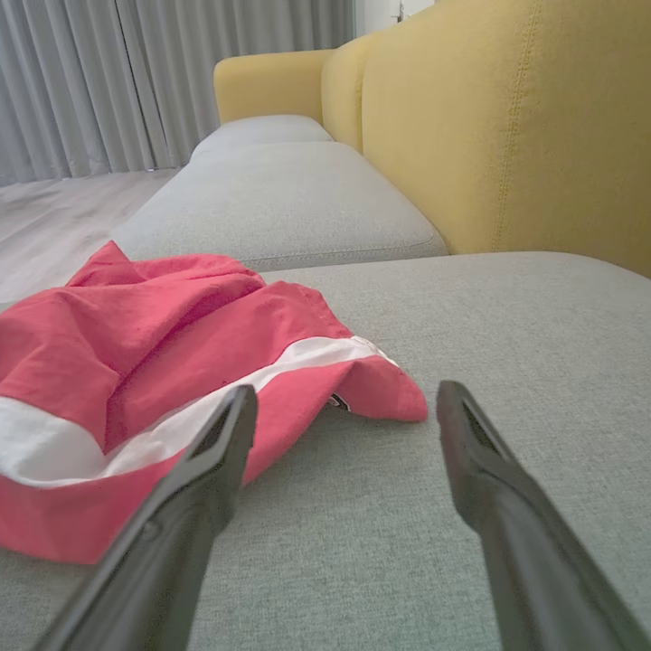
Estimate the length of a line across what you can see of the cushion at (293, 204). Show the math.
Actual size ≈ 49.1 cm
Edge pixels: (129, 219), (402, 195)
Size in the image = sqrt((402 - 129)^2 + (219 - 195)^2) = 274 px
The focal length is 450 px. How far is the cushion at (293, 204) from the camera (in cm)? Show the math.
Depth = focal length * actual size / size in the image = 450 * 49.1 / 274 = 80.6 cm
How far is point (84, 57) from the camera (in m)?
2.939
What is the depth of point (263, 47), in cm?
304.8
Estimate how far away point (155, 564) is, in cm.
6.8
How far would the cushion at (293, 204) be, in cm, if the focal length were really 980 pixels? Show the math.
Depth = focal length * actual size / size in the image = 980 * 49.1 / 274 = 175.6 cm
